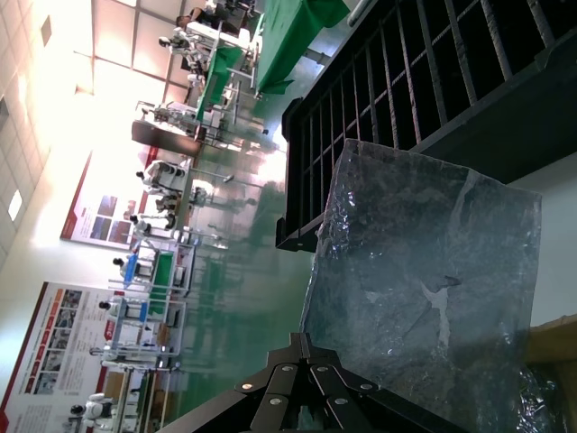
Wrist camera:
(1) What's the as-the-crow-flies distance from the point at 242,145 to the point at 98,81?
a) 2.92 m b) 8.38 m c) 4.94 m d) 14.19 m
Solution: c)
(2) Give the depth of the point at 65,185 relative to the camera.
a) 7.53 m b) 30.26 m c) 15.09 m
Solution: a)
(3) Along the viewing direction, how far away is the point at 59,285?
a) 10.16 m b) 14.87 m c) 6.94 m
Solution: c)
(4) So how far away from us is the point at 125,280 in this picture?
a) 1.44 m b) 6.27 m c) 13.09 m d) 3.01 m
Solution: b)
